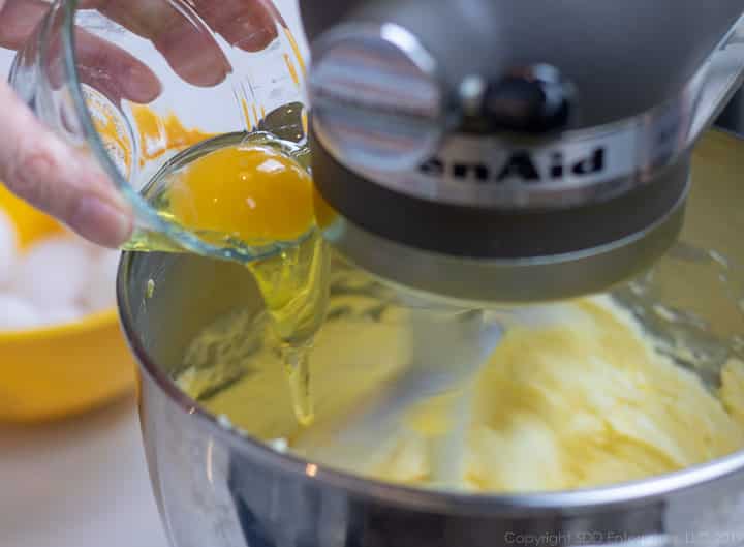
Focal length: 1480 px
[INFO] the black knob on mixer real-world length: 24 millimetres
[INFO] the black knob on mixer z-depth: 383 millimetres
